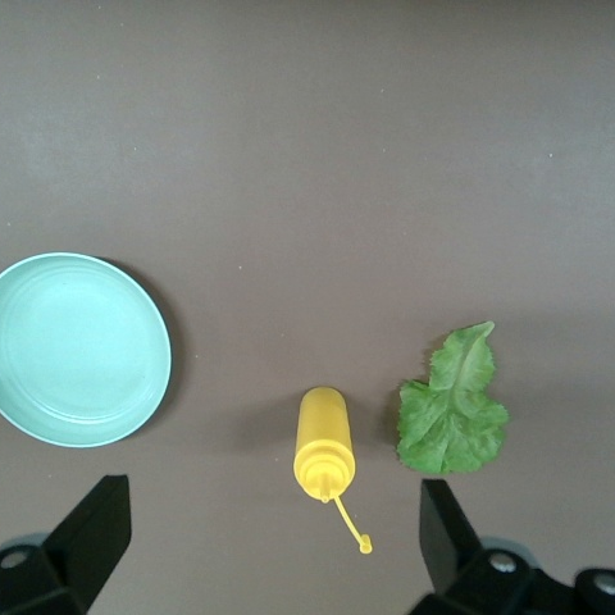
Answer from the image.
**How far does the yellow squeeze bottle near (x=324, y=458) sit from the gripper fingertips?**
approximately 21.5 centimetres

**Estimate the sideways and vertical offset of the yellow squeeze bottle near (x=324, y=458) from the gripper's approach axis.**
2.2 centimetres right, then 7.5 centimetres down

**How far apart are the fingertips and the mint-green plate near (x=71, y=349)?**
approximately 41.5 centimetres

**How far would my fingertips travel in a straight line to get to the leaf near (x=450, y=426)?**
approximately 38.0 centimetres

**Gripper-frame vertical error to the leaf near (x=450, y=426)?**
9.9 centimetres down

